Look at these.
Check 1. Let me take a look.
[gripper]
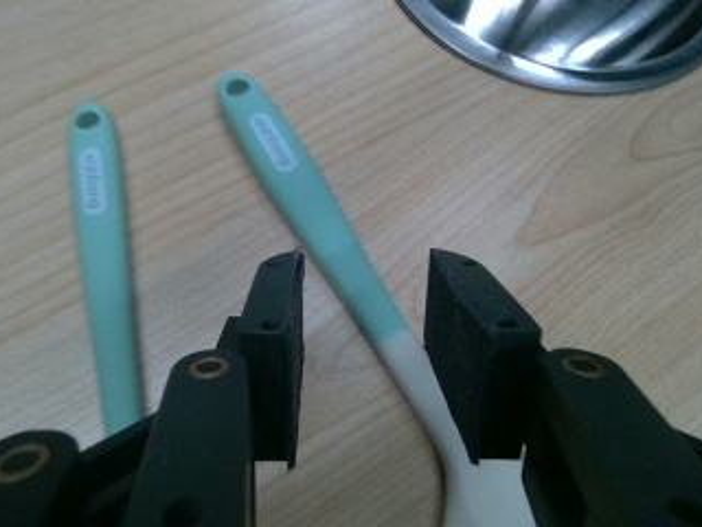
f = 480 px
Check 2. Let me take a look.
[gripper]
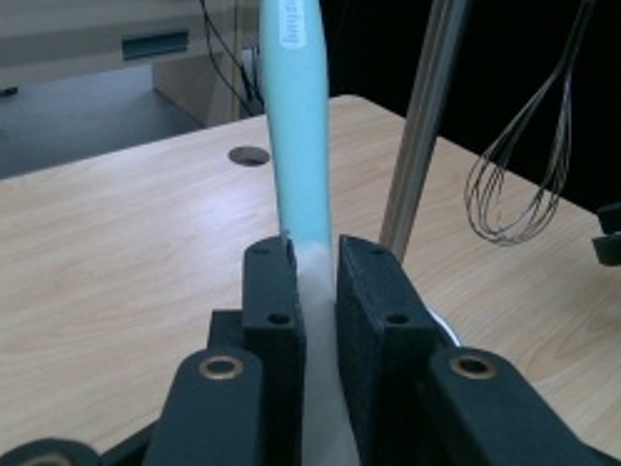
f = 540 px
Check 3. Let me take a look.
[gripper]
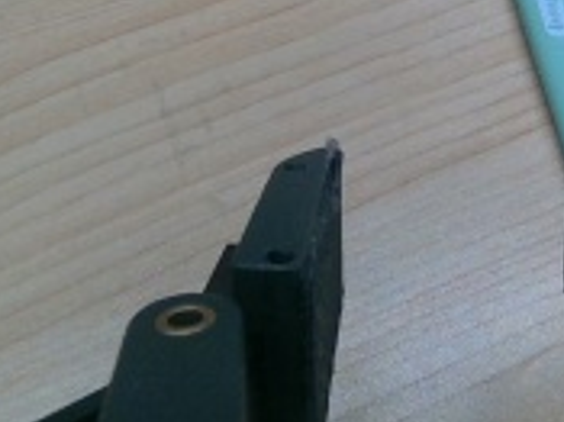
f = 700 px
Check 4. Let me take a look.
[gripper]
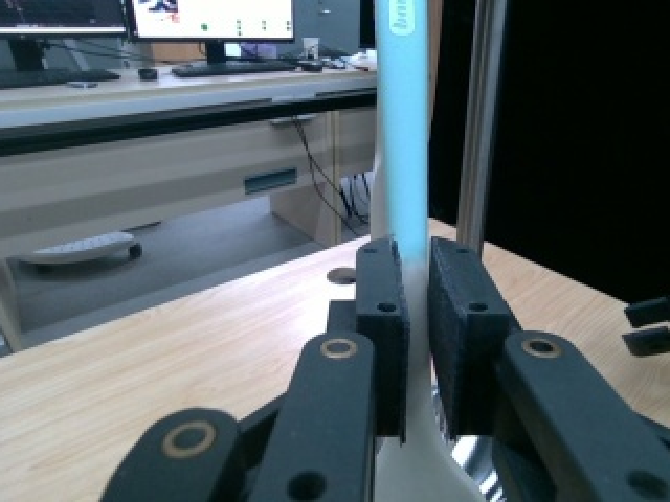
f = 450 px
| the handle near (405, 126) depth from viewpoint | 4 in. |
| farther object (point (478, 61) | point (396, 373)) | Point (478, 61). |
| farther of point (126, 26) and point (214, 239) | Point (214, 239). |
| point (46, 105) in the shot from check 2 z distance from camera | 76 in. |
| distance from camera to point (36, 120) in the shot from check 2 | 72 in. |
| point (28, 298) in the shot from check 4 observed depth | 66 in. |
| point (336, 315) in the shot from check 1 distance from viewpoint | 5 in. |
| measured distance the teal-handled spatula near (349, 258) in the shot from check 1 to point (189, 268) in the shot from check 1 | 2 in. |
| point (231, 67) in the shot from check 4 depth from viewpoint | 64 in. |
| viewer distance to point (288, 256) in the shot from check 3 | 3 in. |
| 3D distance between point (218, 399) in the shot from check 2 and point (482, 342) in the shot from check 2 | 16 in. |
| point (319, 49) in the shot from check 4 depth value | 84 in. |
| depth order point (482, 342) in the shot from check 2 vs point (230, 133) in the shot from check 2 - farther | Point (230, 133) in the shot from check 2. |
